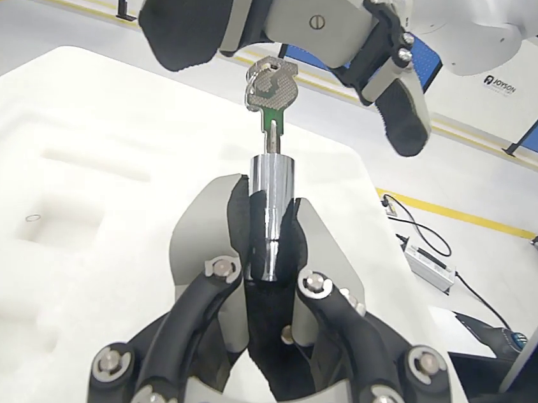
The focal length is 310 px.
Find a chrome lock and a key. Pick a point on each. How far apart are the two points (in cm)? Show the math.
Chrome lock: at (271, 239), depth ~ 11.4 cm
Key: at (271, 88), depth ~ 13.3 cm
Offset in the image plane ~ 6.4 cm
Depth offset = 13.3 - 11.4 = 1.9 cm
Total distance = sqrt(offset in the image plane**2 + depth offset**2) = sqrt(6.4**2 + 1.9**2) = 6.7 cm
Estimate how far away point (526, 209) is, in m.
2.386
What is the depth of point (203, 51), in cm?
14.9
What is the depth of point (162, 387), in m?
0.061
